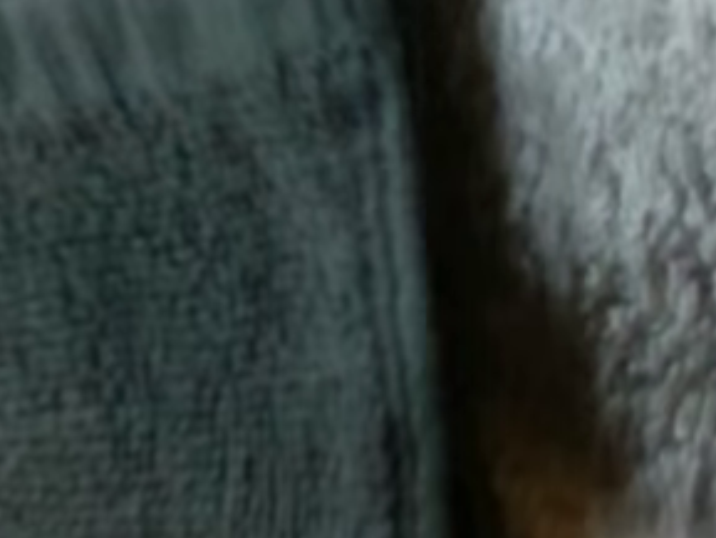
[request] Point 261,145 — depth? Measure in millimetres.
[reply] 162 millimetres
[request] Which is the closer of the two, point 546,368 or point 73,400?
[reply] Point 546,368
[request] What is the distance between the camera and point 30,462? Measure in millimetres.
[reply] 192 millimetres
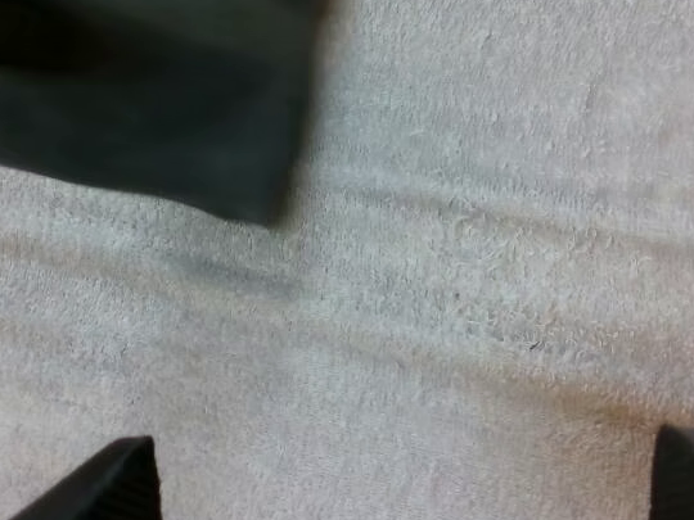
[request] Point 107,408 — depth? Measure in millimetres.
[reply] 372 millimetres
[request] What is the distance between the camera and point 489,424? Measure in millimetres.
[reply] 337 millimetres
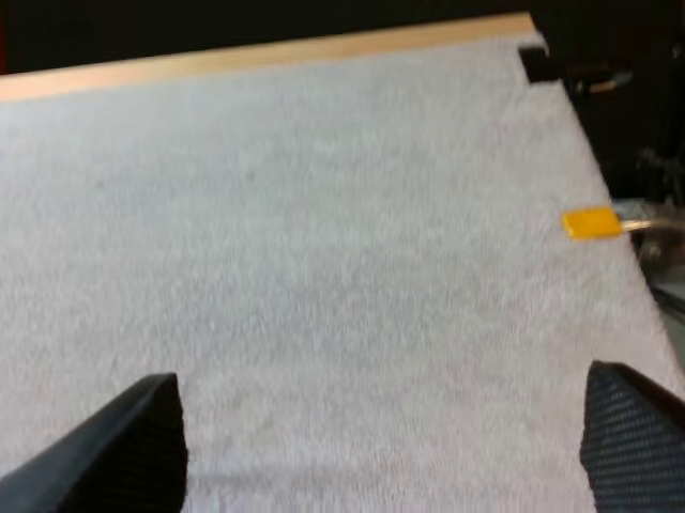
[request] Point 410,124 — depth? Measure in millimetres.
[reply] 555 millimetres
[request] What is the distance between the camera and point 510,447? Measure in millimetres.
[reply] 340 millimetres
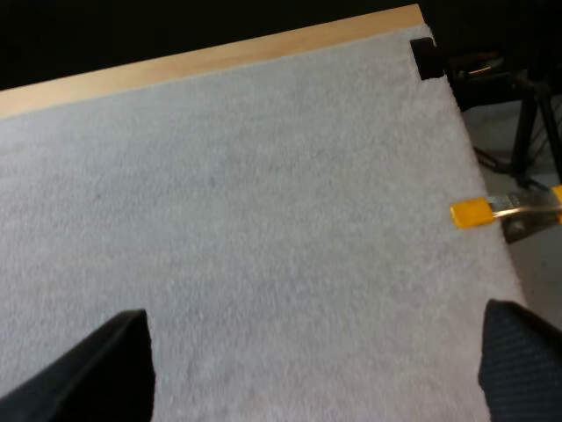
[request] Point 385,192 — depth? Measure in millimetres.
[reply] 522 millimetres
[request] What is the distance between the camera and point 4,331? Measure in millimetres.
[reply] 527 millimetres
